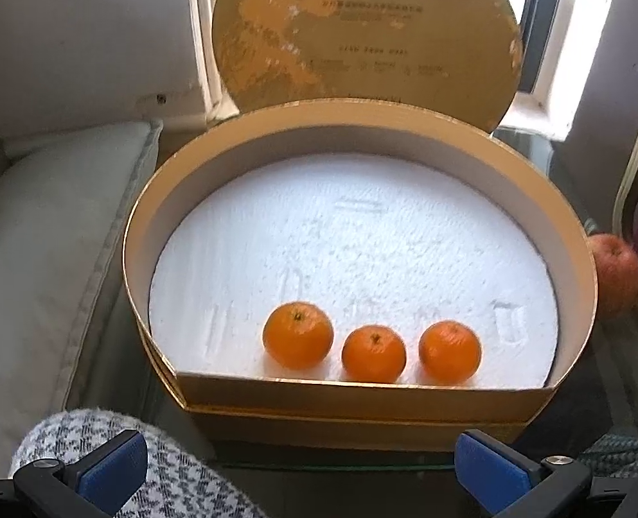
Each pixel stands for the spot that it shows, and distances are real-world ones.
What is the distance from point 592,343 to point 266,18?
481 mm

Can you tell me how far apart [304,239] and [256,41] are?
24.3 centimetres

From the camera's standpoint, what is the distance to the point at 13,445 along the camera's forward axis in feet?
0.978

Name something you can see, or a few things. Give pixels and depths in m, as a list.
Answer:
- apple [620,271]: 0.363 m

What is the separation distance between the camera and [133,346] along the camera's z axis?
41.1 cm

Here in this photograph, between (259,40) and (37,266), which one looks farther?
(259,40)

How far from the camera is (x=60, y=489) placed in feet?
0.246

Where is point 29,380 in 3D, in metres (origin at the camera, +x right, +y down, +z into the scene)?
(-0.237, 0.093, 0.332)

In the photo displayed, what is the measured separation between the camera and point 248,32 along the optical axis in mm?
494

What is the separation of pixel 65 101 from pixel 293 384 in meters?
0.564

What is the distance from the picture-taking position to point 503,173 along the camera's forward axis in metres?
0.445

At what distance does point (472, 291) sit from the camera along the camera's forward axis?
1.309 ft

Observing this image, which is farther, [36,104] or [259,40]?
[36,104]

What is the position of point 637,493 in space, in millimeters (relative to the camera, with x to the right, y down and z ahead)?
(62, 43, 69)

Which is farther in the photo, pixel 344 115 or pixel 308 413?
pixel 344 115

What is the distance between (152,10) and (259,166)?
0.261 metres

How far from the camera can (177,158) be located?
1.325ft

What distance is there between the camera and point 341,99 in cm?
47.2
